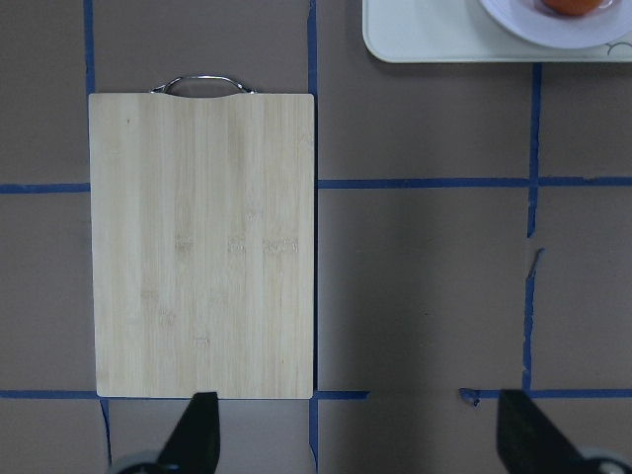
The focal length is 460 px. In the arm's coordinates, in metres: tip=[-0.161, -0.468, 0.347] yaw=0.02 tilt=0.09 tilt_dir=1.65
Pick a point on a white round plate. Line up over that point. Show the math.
White round plate: at (527, 19)
Going straight down, the gripper lands at: (334, 282)
Gap right in the picture ≈ 0.195 m
Gap up in the picture ≈ 0.265 m
Picture right, in the arm's axes = (cos(yaw), sin(yaw)) = (cos(0.02), sin(0.02)) = (1.000, 0.020)
Picture up, in the arm's axes = (-sin(yaw), cos(yaw)) = (-0.020, 1.000)
Move = gap right * picture right + gap up * picture up = 0.195 * (1.000, 0.020) + 0.265 * (-0.020, 1.000) = (0.190, 0.269) m
Target = tip + move = (-0.161, -0.468) + (0.190, 0.269) = (0.029, -0.199) m
Distance to move = sqrt(0.190^2 + 0.269^2) = 0.329 m
Lined up already (within 0.02 m)? 0.329 >= 0.02, so no
